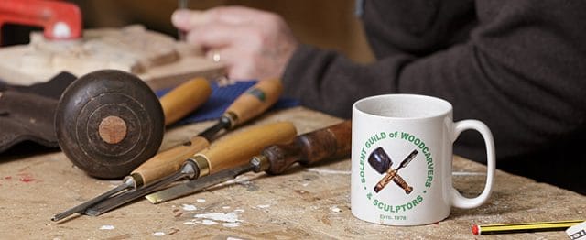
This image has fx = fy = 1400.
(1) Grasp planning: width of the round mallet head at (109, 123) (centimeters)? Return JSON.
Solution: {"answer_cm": 8.9}
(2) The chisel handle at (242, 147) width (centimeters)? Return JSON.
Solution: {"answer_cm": 2.6}
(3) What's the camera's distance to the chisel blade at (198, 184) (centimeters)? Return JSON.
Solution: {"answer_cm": 113.9}
